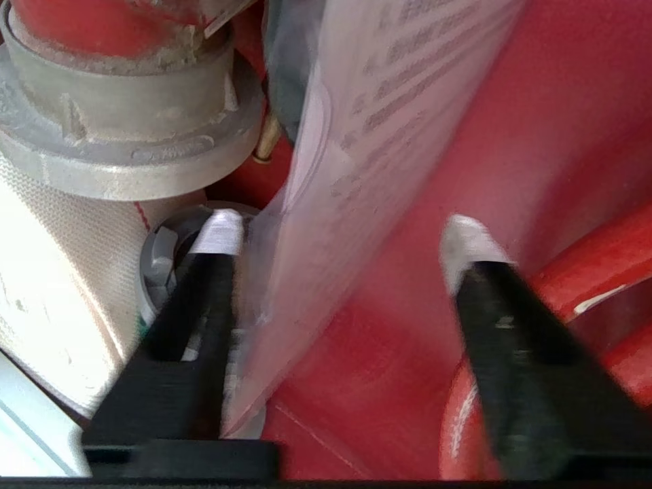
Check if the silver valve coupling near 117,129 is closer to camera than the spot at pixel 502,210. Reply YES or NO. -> YES
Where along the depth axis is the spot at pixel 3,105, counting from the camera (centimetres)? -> 14.8 cm
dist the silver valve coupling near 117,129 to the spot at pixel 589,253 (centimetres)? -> 15.9 cm
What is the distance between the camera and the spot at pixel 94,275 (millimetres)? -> 210 mm
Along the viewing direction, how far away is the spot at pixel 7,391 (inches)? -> 14.0 in
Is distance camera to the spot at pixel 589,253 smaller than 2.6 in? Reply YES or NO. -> NO
